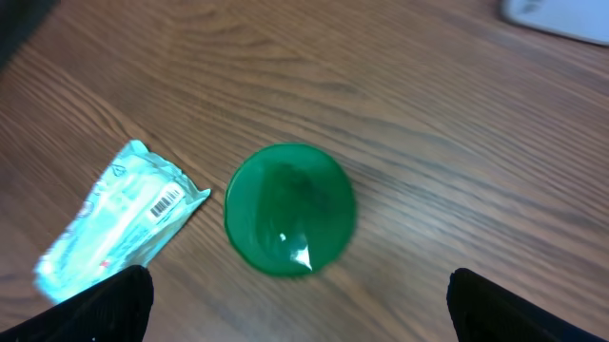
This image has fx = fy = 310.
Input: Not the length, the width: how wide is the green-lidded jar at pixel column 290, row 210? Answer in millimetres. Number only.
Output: 63
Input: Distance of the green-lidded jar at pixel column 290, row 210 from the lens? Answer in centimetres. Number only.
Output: 14.6
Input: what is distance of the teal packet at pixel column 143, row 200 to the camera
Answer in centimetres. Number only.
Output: 22.8
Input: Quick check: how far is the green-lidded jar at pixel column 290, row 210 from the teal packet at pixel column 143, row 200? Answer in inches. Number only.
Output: 5.5
